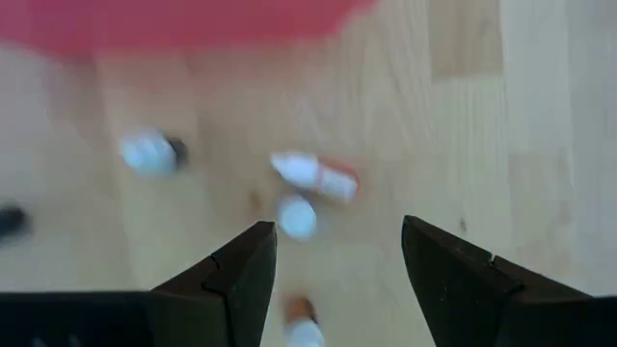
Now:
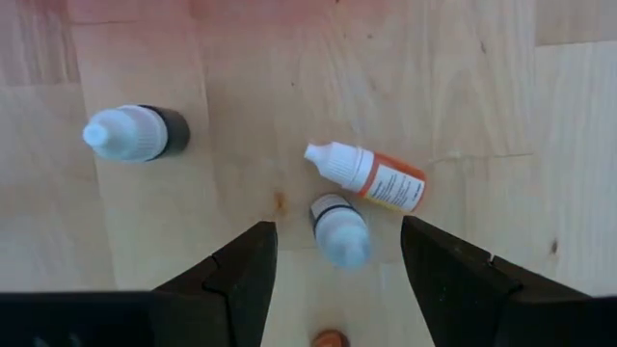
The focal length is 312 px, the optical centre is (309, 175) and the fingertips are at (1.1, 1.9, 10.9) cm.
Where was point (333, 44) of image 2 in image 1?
[289, 85]
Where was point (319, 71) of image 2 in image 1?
[279, 104]
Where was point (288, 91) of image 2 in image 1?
[257, 118]
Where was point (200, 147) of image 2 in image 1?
[194, 163]
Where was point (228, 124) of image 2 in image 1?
[214, 145]
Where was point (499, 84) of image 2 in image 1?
[410, 109]
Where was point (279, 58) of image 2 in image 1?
[249, 95]
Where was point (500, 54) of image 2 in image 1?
[409, 91]
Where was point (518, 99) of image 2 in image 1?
[424, 119]
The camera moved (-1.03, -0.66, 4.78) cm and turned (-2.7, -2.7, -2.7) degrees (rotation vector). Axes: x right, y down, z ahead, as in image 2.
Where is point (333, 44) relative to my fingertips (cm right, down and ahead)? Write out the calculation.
Same point in image 1: (289, 85)
Lens distortion: small
With the camera's turn undone = (289, 85) rotated by (2.7, 2.7, 2.7) degrees = (308, 68)
Disparity in x = 308 - 333 = -25 px
Pixels from centre = 308 - 309 = -1 px
Depth = (focal length × move right - pixels from centre × move ahead) / disparity = (312 × (-1.03) - (-1) × 4.78) / (-25) = (-321.36 - (-4.78)) / (-25) = -316.58 / (-25) = 12.7 cm
Right of the camera = (x - centre x) × depth / focal length = (333 - 309) × 12.7 / 312 = 1.0 cm
Down from the camera = (y - centre y) × depth / focal length = (44 - 175) × 12.7 / 312 = -5.3 cm
From the fingertips = (right, down, depth) - fingertips = (1.0, -5.3, 12.7) - (1.1, 1.9, 10.9) = (-0.1, -7.2, 1.8) cm
Would closing now pinch that exact spot? no
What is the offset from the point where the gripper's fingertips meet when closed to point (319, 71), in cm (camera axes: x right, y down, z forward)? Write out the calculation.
Same point in image 1: (279, 104)
Lens distortion: small
With the camera's turn undone = (279, 104) rotated by (2.7, 2.7, 2.7) degrees = (297, 88)
Disparity in x = 297 - 319 = -22 px
Pixels from centre = 297 - 309 = -12 px
Depth = (focal length × move right - pixels from centre × move ahead) / disparity = (312 × (-1.03) - (-12) × 4.78) / (-22) = (-321.36 - (-57.36)) / (-22) = -264 / (-22) = 12.0 cm
Right of the camera = (x - centre x) × depth / focal length = (319 - 309) × 12.0 / 312 = 0.4 cm
Down from the camera = (y - centre y) × depth / focal length = (71 - 175) × 12.0 / 312 = -4.0 cm
From the fingertips = (right, down, depth) - fingertips = (0.4, -4.0, 12.0) - (1.1, 1.9, 10.9) = (-0.7, -5.9, 1.1) cm
Would closing now pinch that exact spot? no
